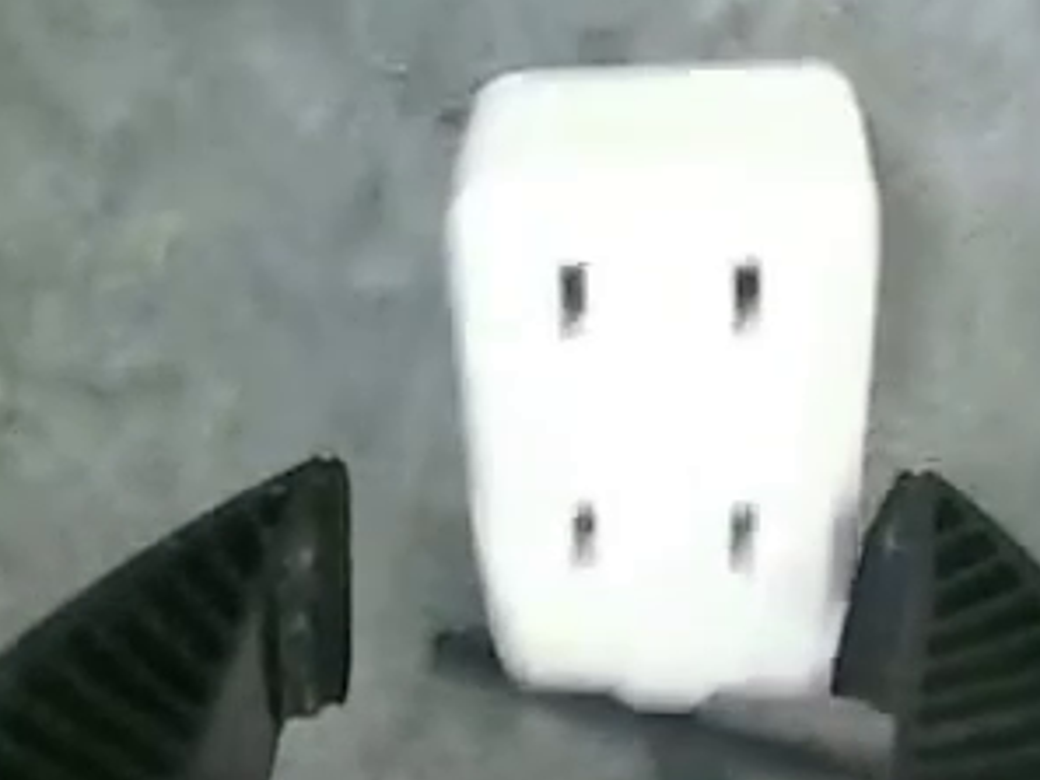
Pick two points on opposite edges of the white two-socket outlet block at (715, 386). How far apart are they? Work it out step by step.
Real span ≈ 3.1 cm
Edge pixels: (463, 386), (866, 386)
Apparent span = 866 - 463 = 403 px
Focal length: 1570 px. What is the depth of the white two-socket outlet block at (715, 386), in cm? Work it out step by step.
Distance from the camera = focal length × real span / apparent span = 1570 × 3.1 / 403 = 12.1 cm
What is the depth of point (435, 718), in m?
0.164
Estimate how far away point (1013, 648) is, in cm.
10.3
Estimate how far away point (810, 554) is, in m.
0.127
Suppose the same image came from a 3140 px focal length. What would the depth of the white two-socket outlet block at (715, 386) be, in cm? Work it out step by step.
Distance from the camera = focal length × real span / apparent span = 3140 × 3.1 / 403 = 24.2 cm
